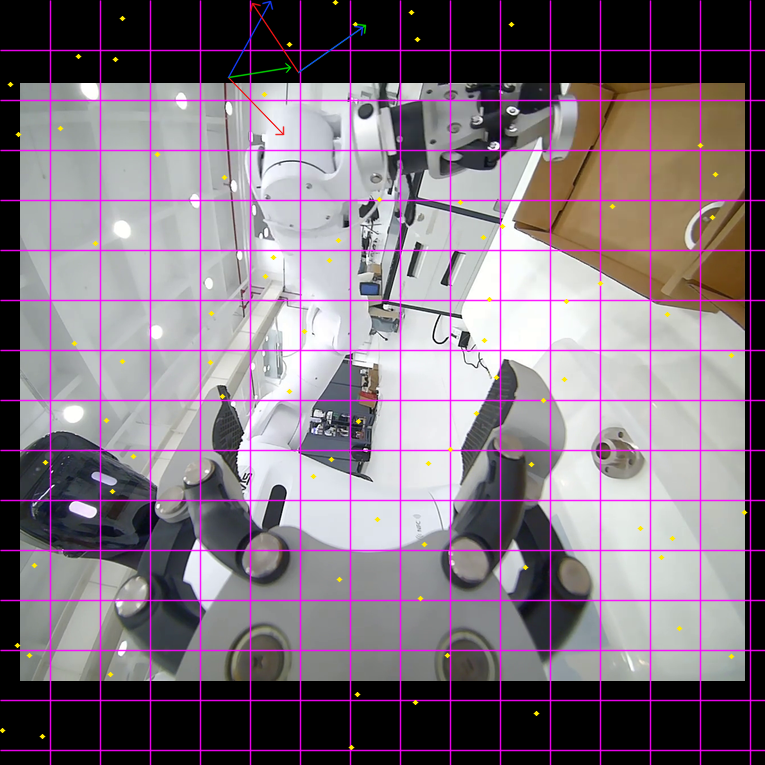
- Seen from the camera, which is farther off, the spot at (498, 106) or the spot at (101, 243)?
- The spot at (101, 243)
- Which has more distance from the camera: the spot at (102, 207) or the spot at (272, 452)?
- The spot at (102, 207)
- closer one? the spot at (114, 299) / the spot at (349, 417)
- The spot at (114, 299)
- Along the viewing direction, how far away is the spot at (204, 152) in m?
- ~4.77 m
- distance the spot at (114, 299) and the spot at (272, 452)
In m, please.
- ~5.06 m
